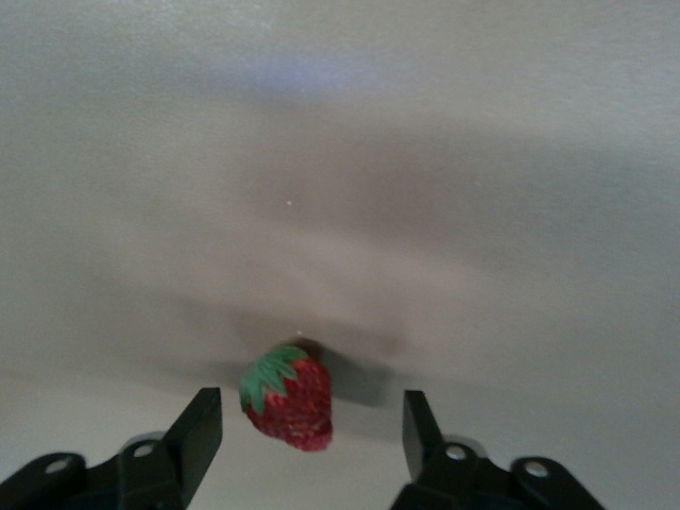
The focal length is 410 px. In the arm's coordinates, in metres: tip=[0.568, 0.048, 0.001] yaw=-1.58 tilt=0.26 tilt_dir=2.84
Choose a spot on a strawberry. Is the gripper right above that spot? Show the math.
Strawberry: pixel (289, 396)
Spot straight below the gripper: (315, 406)
Error right in the picture ≈ -0.006 m
Error up in the picture ≈ 0.019 m
Picture right, in the arm's axes = (cos(yaw), sin(yaw)) = (cos(-1.58), sin(-1.58)) = (-0.009, -1.000)
Picture up, in the arm's axes = (-sin(yaw), cos(yaw)) = (1.000, -0.009)
Move = error right · picture right + error up · picture up = -0.006 · (-0.009, -1.000) + 0.019 · (1.000, -0.009) = (0.019, 0.006) m
Target = tip + move = (0.568, 0.048) + (0.019, 0.006) = (0.587, 0.054) m
Distance to move = √(0.019² + 0.006²) = 0.01992 m
Lined up (within 0.02 m)? 0.01992 < 0.02, so yes
